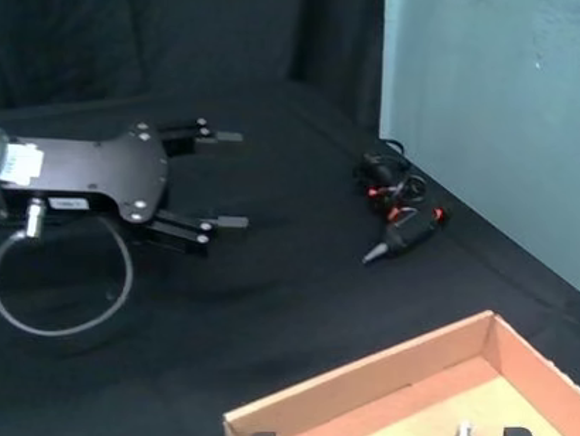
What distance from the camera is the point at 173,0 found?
0.851 meters

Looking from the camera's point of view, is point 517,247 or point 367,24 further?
point 367,24

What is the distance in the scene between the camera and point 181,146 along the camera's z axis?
0.408 meters

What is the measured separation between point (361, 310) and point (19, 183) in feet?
0.825

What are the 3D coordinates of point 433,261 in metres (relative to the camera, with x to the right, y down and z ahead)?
(0.130, 0.039, 0.491)

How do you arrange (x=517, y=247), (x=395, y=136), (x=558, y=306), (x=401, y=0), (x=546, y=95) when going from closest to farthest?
(x=558, y=306), (x=517, y=247), (x=546, y=95), (x=401, y=0), (x=395, y=136)

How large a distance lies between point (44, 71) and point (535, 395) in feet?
2.505

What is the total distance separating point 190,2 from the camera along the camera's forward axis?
0.861 metres

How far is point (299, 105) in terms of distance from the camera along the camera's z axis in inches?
30.51

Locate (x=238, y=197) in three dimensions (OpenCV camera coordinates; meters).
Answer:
(-0.050, -0.020, 0.570)

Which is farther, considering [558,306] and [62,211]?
[558,306]

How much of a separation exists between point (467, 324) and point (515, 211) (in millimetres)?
580

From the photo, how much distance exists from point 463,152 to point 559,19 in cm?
28.9

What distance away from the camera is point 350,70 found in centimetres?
104.6

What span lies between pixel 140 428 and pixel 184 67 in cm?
67.1

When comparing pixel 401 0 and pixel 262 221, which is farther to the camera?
pixel 401 0

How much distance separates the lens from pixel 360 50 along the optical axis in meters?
1.031

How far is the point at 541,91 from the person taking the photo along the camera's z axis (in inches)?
31.04

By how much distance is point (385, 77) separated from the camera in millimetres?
1118

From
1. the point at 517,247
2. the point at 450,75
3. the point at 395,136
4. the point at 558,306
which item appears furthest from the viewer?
the point at 395,136

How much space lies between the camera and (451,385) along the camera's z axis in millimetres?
370

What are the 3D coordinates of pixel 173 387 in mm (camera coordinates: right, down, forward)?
(-76, 111, 369)

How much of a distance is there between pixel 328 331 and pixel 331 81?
713 millimetres
